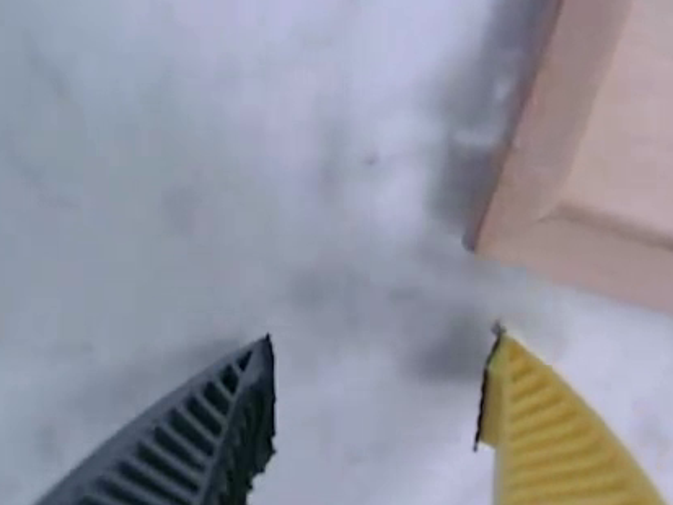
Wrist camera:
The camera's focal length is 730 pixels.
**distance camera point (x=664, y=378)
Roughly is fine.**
12 cm.

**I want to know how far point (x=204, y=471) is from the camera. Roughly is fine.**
10 cm.

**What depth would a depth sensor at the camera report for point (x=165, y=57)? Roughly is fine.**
11 cm.

